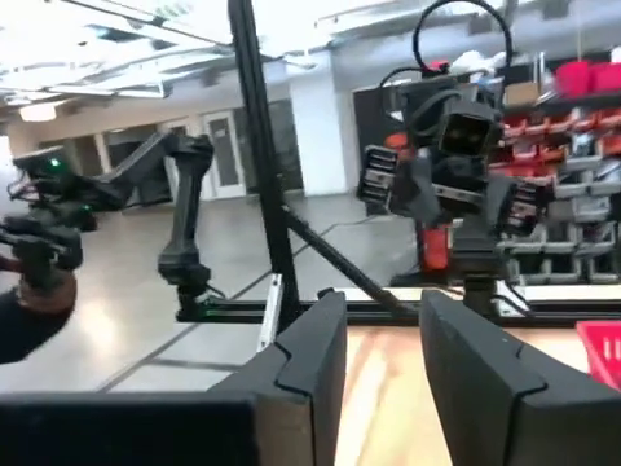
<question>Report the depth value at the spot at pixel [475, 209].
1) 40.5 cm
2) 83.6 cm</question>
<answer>1)</answer>
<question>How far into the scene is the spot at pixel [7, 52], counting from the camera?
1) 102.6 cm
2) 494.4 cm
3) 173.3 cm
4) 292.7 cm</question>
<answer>2)</answer>
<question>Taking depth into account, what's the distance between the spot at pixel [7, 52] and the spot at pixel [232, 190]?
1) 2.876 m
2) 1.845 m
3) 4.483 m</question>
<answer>1)</answer>
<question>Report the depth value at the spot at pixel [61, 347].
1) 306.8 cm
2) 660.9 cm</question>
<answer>1)</answer>
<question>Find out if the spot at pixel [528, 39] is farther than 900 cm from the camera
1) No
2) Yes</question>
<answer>1)</answer>
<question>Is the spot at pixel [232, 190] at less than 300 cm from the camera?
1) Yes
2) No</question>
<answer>2)</answer>
